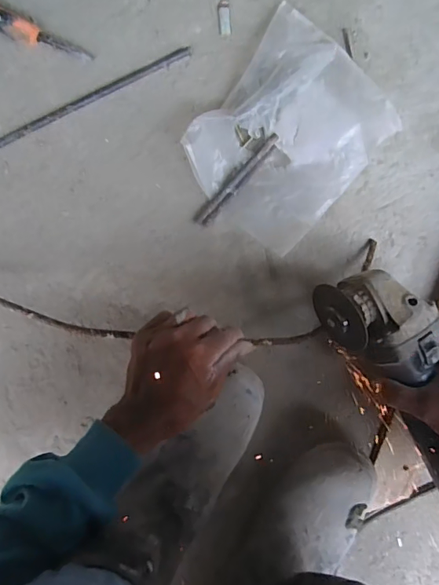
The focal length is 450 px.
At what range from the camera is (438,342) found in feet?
1.392

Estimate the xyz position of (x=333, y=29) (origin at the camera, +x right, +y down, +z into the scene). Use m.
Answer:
(0.116, -0.269, 0.464)

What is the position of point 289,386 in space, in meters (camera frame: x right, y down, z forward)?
(0.079, 0.106, 0.513)

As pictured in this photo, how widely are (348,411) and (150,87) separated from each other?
41.1cm

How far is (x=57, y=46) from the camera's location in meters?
0.445

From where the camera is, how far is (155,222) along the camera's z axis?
481 millimetres

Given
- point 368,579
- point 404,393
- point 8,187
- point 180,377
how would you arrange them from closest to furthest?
point 180,377 < point 404,393 < point 8,187 < point 368,579

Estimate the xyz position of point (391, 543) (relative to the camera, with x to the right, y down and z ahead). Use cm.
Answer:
(20.3, 29.6, 53.6)

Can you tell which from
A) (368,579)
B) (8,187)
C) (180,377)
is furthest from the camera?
(368,579)

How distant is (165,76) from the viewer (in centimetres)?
46.1

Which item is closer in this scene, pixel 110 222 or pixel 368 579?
pixel 110 222

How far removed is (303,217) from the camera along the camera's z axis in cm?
46.9

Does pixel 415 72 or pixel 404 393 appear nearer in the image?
pixel 404 393

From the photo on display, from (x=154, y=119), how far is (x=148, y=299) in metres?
0.187

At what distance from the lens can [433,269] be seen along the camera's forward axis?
50.5cm

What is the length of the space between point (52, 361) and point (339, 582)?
0.345 meters

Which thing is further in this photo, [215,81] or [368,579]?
[368,579]

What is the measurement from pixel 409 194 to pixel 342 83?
0.456 ft

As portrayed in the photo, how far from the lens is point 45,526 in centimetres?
31.8

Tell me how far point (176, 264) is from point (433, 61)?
13.50 inches

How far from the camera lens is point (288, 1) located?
45.6 cm

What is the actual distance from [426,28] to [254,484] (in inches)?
20.34

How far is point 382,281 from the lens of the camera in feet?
1.373
